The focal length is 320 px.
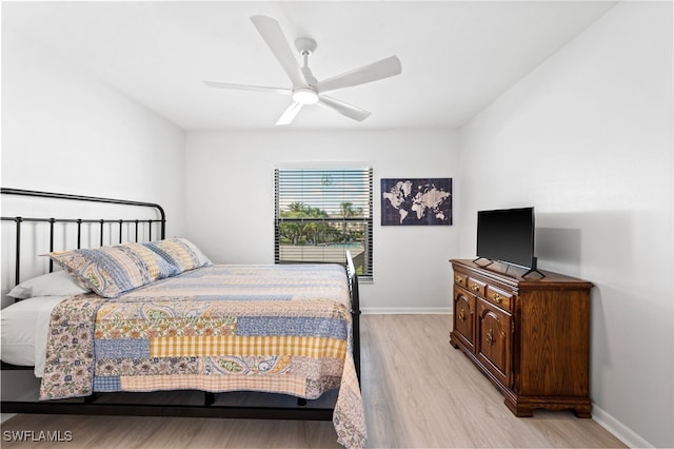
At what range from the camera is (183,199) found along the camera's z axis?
4406 millimetres

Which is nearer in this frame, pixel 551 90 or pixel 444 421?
pixel 444 421

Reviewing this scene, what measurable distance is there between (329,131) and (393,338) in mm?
2752

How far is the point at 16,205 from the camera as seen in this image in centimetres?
211

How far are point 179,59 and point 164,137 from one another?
1.66 meters

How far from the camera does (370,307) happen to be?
439 cm

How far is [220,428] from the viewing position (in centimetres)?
198

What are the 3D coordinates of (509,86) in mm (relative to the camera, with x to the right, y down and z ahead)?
(1636, -1305, 3053)

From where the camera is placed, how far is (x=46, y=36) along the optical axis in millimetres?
2195

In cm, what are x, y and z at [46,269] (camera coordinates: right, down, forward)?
(-212, 33, 235)

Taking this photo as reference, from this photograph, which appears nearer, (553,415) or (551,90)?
(553,415)

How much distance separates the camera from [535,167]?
2.70m

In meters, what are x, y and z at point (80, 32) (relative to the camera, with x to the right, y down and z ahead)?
(-1.72, -1.29, 2.16)

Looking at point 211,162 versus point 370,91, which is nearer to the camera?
point 370,91

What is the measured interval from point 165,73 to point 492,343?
11.3ft

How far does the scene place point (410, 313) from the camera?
436cm

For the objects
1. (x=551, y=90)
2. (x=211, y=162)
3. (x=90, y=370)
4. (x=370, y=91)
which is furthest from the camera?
(x=211, y=162)

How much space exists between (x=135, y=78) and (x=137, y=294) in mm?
1961

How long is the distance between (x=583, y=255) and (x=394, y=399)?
162cm

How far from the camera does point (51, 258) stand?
2.13 metres

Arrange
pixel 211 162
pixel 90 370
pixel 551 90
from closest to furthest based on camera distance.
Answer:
pixel 90 370 < pixel 551 90 < pixel 211 162

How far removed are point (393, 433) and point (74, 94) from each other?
3.41 m

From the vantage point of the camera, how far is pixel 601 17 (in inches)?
79.3
